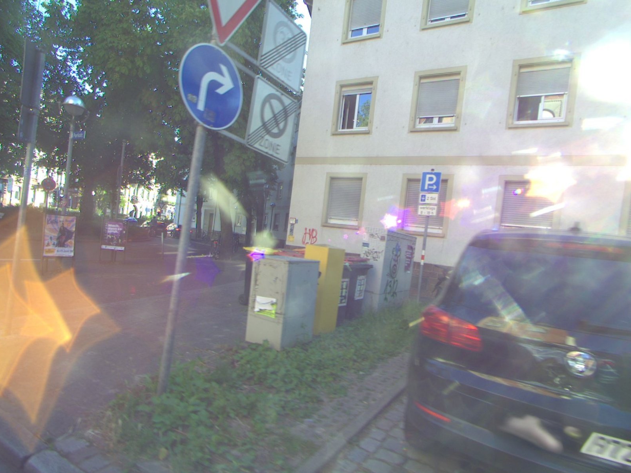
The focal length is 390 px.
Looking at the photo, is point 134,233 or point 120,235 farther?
point 134,233

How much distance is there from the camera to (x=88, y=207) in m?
24.4

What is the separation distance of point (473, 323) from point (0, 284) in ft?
25.1

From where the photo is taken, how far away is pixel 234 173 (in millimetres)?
13251

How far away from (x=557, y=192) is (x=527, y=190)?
26.1 inches

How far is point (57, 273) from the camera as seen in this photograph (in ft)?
27.2

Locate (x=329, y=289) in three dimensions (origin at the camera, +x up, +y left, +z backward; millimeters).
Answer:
(-706, -189, -5376)

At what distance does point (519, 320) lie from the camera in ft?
6.42

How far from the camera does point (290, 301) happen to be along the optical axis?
4.45 m

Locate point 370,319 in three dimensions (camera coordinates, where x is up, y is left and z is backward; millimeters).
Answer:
(-1299, -877, -6262)

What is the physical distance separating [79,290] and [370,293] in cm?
530

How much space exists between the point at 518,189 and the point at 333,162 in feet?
18.7

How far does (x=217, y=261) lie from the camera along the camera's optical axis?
51.6 feet

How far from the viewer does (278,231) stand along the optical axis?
3820 centimetres

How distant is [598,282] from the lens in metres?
2.05

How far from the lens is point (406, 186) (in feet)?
39.4

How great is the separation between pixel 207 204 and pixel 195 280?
142 feet

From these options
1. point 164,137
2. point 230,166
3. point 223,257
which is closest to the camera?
point 164,137

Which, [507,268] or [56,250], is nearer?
[507,268]

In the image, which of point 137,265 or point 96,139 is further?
point 96,139

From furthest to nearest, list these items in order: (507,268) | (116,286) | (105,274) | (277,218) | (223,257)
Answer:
(277,218)
(223,257)
(105,274)
(116,286)
(507,268)

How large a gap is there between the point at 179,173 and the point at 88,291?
4074cm

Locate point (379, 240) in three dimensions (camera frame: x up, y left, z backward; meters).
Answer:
(-0.08, -1.22, -7.49)
